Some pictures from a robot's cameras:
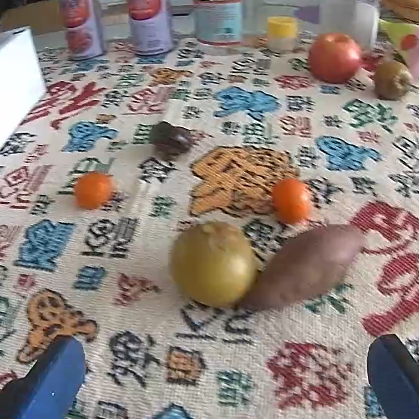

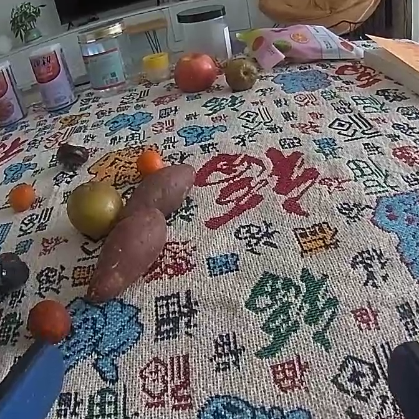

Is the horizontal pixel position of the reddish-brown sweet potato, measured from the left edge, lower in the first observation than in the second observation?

no

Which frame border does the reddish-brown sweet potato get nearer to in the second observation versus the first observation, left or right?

left

